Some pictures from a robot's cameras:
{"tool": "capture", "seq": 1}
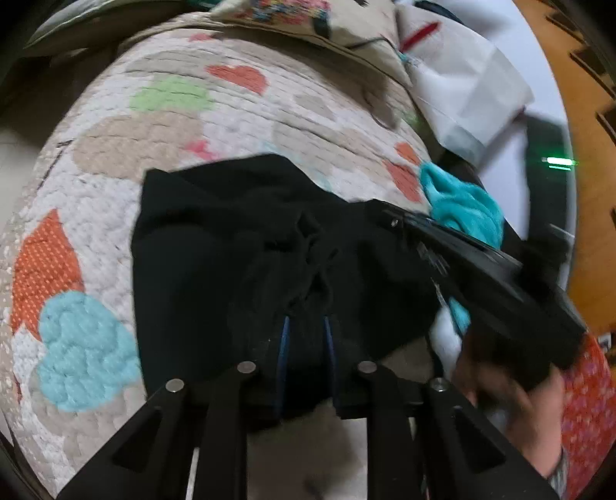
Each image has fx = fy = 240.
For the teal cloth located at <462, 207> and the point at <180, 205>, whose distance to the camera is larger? the teal cloth located at <462, 207>
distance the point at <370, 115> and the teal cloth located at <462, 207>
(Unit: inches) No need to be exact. 10 inches
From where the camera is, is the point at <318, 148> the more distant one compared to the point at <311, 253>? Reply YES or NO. YES
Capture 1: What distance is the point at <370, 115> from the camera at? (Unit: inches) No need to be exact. 16 inches
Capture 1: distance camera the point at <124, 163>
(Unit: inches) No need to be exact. 6 inches
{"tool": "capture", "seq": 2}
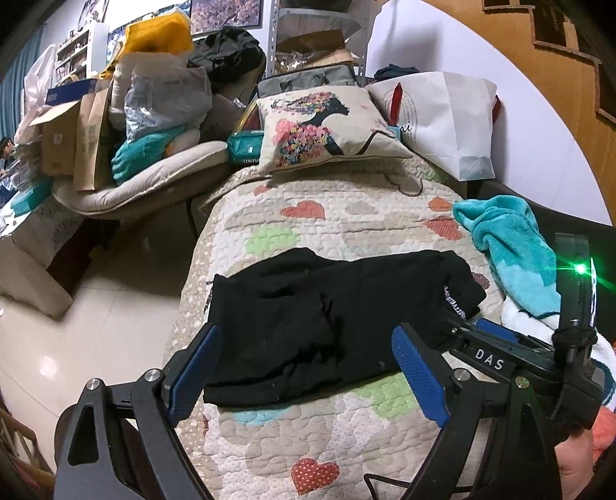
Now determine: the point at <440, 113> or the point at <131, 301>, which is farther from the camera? the point at <131, 301>
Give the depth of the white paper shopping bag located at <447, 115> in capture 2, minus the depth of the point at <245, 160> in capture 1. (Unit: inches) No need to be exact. 12 inches
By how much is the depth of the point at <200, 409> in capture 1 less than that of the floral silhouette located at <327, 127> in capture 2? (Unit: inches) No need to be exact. 17 inches
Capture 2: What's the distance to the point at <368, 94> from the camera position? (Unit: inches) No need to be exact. 25 inches
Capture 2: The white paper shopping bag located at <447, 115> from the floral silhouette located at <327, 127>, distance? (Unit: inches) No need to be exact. 14 inches
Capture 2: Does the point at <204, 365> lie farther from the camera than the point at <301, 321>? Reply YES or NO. NO
